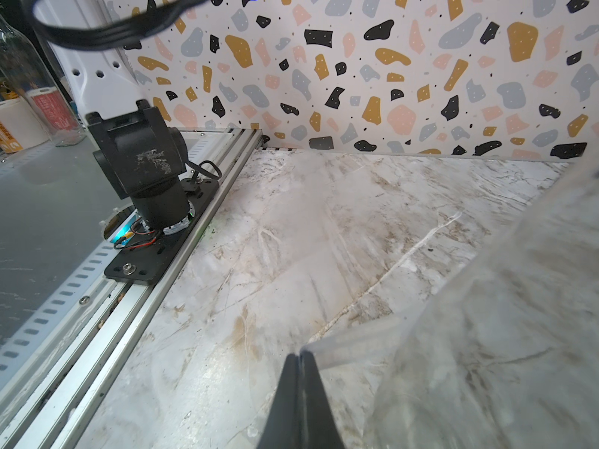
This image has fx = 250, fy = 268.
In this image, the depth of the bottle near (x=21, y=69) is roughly 52.4 centimetres.
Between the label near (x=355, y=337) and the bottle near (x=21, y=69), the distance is 80.5 centimetres.
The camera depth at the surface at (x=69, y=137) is 59.7 centimetres.
